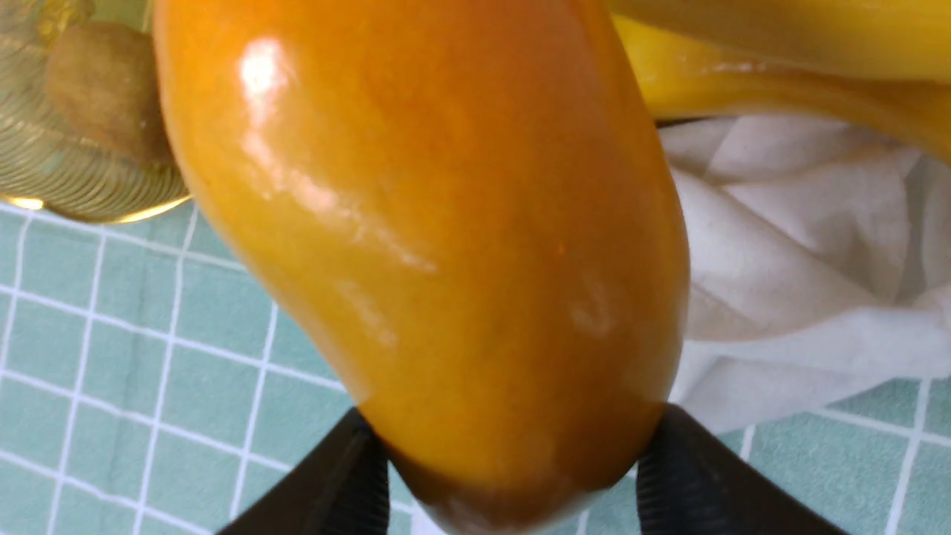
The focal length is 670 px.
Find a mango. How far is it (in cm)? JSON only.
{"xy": [430, 245], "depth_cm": 7.4}
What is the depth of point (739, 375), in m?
0.200
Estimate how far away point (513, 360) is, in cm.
8.1
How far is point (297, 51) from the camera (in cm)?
6.8
